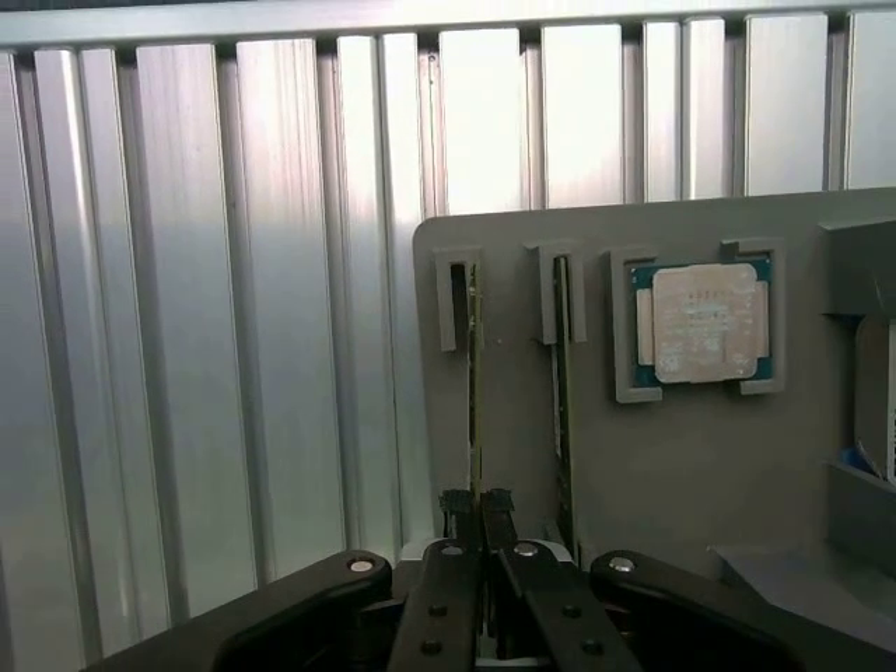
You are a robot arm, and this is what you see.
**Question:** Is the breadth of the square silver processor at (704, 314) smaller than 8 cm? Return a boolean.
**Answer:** True

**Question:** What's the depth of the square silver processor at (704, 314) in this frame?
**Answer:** Maybe 20.0 cm.

